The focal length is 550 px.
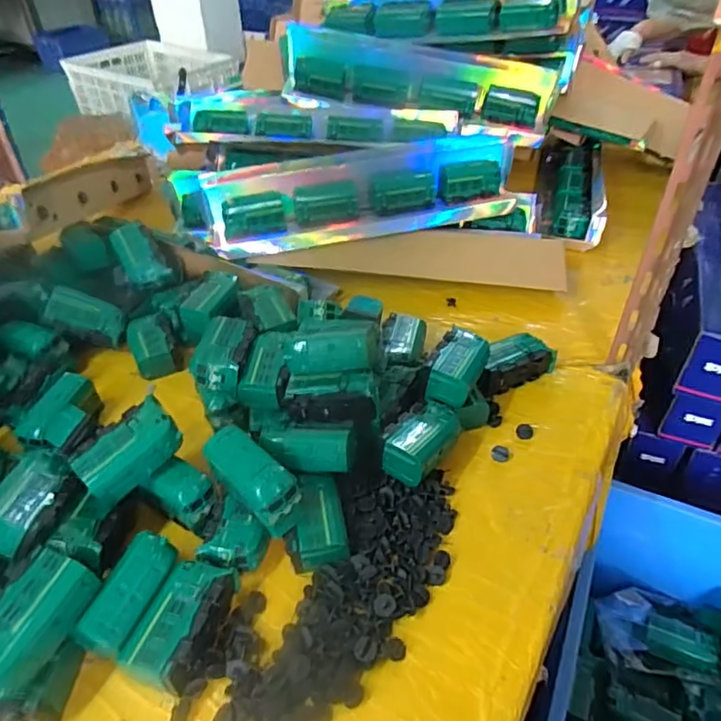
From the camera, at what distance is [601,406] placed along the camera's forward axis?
0.627m

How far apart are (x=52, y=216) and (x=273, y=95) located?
1.611 feet

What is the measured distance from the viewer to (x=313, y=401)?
545 mm

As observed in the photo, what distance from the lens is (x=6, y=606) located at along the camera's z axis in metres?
0.394

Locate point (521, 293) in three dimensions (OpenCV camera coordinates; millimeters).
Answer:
(248, -103, 838)

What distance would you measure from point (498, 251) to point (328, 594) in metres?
0.592

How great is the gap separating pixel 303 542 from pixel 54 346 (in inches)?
16.72

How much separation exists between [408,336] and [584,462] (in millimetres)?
248

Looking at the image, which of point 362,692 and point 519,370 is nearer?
point 362,692

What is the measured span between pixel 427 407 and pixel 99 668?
1.203 feet

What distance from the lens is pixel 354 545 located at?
1.615 ft

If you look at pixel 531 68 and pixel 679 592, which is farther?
pixel 531 68

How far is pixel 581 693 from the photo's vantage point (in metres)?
0.719

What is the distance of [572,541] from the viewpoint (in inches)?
19.85

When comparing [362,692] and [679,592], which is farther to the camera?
[679,592]

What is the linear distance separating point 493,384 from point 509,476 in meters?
0.119

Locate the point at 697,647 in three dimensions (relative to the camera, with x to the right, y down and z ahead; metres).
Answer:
(0.447, 0.381, 0.723)

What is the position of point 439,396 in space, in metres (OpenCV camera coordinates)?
(0.083, 0.038, 0.569)

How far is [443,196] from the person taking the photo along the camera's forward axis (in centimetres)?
84.4

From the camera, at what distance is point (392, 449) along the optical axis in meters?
0.517

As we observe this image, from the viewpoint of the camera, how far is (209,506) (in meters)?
0.511

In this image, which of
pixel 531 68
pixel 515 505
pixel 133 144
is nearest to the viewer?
pixel 515 505

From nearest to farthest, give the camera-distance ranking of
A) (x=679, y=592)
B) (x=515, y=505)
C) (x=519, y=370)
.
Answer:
1. (x=515, y=505)
2. (x=519, y=370)
3. (x=679, y=592)
